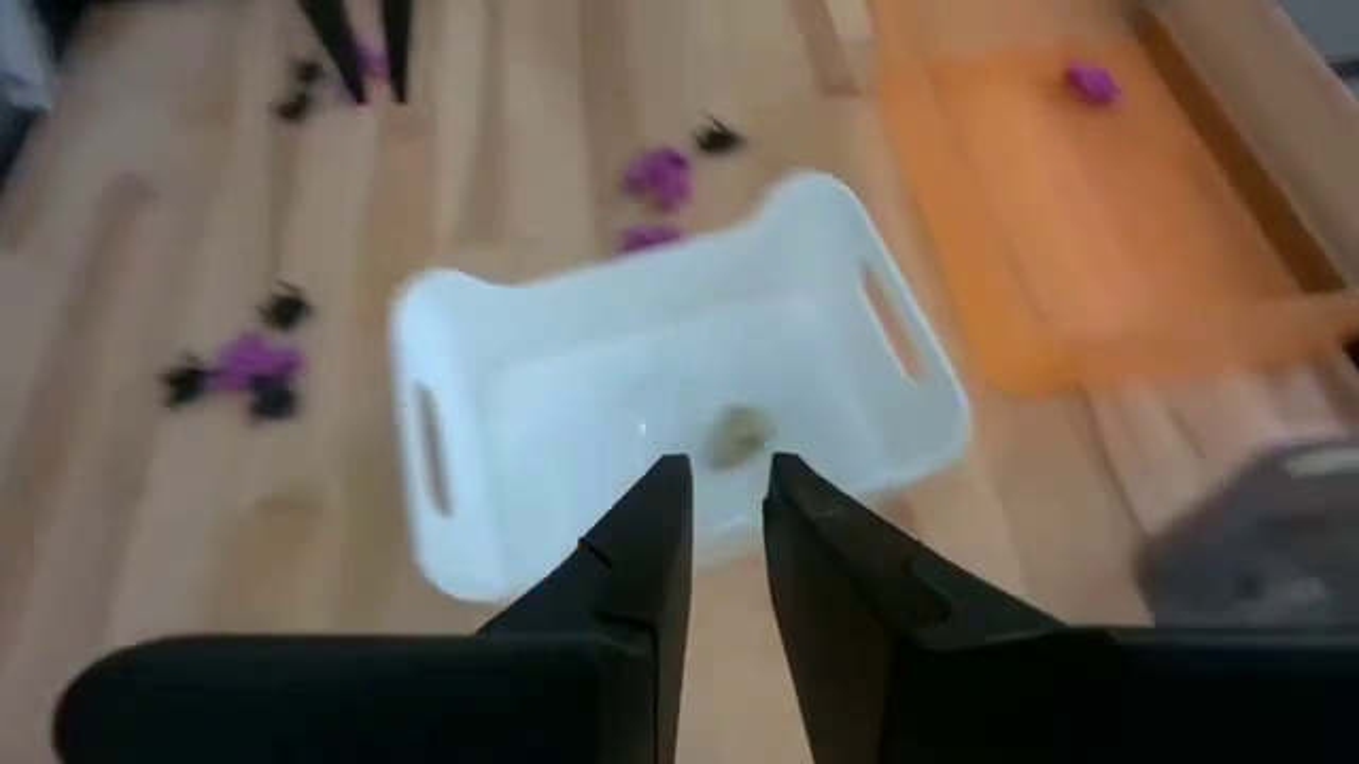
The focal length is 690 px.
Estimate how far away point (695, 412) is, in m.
0.329
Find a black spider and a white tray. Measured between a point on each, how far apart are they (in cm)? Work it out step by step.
Black spider: pixel (285, 310), depth ≈ 37.2 cm
White tray: pixel (578, 370), depth ≈ 34.4 cm
Gap across the image ≈ 16.6 cm
Depth gap = 37.2 − 34.4 = 2.8 cm
Distance = √(gap across the image² + depth gap²) = √(16.6² + 2.8²) = 16.8 cm
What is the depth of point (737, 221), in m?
0.384
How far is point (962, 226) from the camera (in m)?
0.373
